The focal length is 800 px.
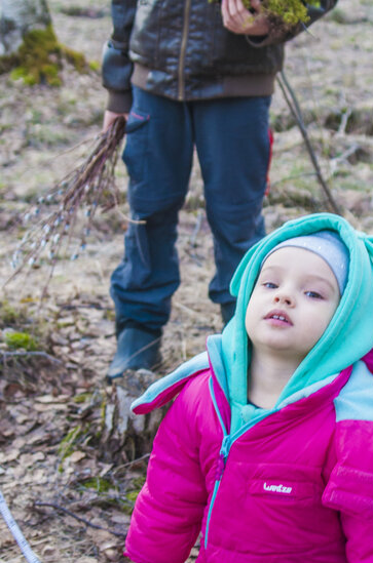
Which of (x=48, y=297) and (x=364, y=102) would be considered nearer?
(x=48, y=297)

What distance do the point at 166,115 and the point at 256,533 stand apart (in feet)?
6.81

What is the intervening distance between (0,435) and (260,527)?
7.01 ft

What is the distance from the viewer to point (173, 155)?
140 inches

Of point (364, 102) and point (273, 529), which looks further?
point (364, 102)

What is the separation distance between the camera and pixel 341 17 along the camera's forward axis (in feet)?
33.9

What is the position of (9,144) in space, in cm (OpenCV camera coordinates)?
(-147, -115, 688)

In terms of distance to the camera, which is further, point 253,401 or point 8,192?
point 8,192

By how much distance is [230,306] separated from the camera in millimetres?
3838

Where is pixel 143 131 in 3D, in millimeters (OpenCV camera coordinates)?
(-183, -647, 3512)

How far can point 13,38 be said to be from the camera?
7.78 m

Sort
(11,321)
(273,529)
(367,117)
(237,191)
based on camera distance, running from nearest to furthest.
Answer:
(273,529) → (237,191) → (11,321) → (367,117)

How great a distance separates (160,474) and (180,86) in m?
1.82

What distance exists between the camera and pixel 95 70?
8131 millimetres

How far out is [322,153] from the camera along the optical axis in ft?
21.0

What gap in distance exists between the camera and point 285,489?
1.86 meters

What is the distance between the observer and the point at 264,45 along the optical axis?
3.28 m

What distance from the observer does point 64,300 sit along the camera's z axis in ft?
15.5

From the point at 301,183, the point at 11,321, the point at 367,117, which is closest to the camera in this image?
the point at 11,321

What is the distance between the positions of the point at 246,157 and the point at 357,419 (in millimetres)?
1862

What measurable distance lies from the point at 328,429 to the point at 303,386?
0.12 m

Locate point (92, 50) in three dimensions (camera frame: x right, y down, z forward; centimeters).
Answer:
(-101, -251, 892)

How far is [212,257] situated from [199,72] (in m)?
2.13
